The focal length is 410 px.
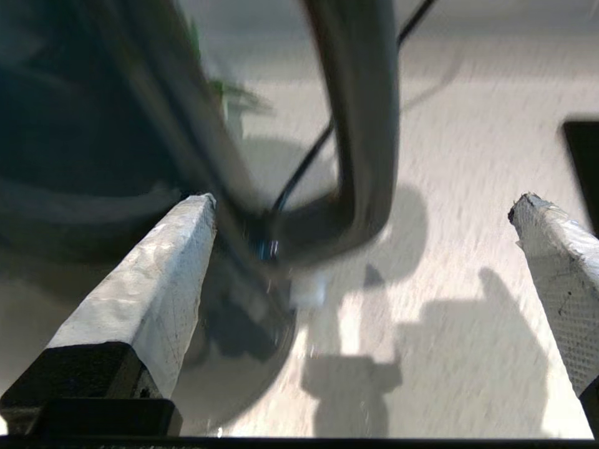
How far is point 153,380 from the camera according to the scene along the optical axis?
0.282ft

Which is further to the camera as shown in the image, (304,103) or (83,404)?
(304,103)

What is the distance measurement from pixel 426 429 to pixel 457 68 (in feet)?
0.93

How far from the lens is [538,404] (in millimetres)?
218

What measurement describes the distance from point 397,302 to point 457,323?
40mm

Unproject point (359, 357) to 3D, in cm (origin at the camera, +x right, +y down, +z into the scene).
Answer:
(3.8, 8.4, 25.2)

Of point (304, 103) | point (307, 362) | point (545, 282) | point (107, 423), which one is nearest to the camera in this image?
point (107, 423)

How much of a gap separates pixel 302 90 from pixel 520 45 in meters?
0.20

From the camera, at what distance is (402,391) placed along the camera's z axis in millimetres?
236

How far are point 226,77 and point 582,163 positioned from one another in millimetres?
345

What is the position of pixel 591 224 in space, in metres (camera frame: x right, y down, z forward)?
(0.207, 0.000, 0.270)

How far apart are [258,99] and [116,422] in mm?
382

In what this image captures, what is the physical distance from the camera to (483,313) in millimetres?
253

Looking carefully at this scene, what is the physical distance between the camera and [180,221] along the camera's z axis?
113 mm

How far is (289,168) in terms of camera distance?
1.163ft

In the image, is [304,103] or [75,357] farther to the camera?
[304,103]

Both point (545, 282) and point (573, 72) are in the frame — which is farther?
point (573, 72)

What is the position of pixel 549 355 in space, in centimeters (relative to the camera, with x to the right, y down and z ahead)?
(15.1, 7.9, 23.1)

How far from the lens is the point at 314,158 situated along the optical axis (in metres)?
0.35

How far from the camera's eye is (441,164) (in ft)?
1.06

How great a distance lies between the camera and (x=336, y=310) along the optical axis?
10.71 inches

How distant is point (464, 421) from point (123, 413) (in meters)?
0.21

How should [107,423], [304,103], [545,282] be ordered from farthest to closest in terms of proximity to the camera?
[304,103], [545,282], [107,423]
